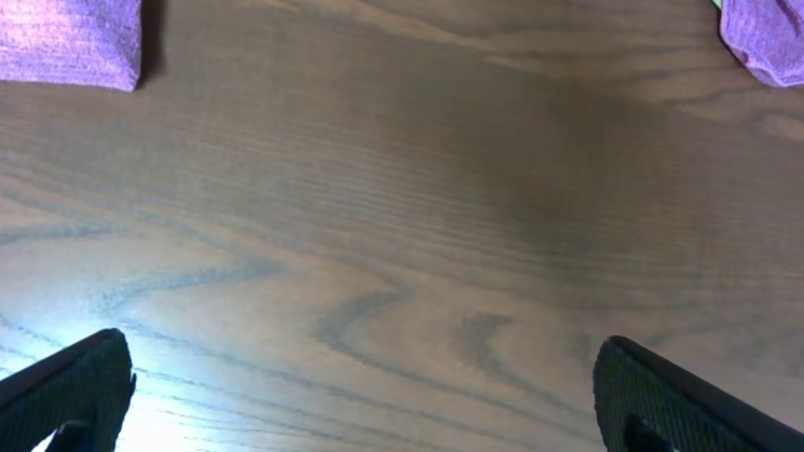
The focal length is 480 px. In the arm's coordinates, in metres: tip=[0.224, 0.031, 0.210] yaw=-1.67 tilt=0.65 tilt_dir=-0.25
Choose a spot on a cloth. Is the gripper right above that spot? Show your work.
Cloth: at (15, 3)
Spot straight below the gripper: (318, 320)
Offset right in the picture ≈ -0.195 m
Offset up in the picture ≈ 0.191 m
Picture right, in the arm's axes = (cos(yaw), sin(yaw)) = (cos(-1.67), sin(-1.67)) = (-0.099, -0.995)
Picture up, in the arm's axes = (-sin(yaw), cos(yaw)) = (0.995, -0.099)
Move = offset right · picture right + offset up · picture up = -0.195 · (-0.099, -0.995) + 0.191 · (0.995, -0.099) = (0.209, 0.175) m
New position = tip + move = (0.224, 0.031) + (0.209, 0.175) = (0.433, 0.206) m
Length of the move = √(0.209² + 0.175²) = 0.273 m
Lined up (within 0.02 m)? 0.273 ≥ 0.02, so no
